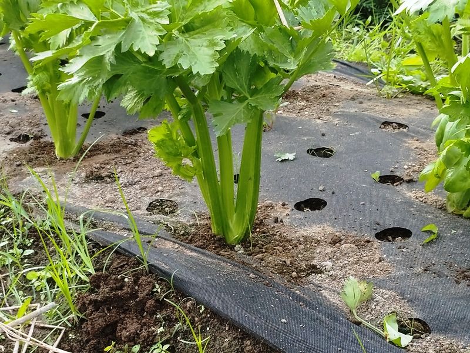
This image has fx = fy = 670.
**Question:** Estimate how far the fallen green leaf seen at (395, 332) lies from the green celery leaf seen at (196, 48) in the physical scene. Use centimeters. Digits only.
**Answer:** 45.2

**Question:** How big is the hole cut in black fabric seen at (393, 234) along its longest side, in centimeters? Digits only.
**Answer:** 6.1

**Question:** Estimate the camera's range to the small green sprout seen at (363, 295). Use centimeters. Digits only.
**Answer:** 95.5

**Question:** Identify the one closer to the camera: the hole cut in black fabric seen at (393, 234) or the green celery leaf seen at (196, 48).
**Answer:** green celery leaf

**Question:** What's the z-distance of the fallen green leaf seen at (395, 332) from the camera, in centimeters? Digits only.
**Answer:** 89.6

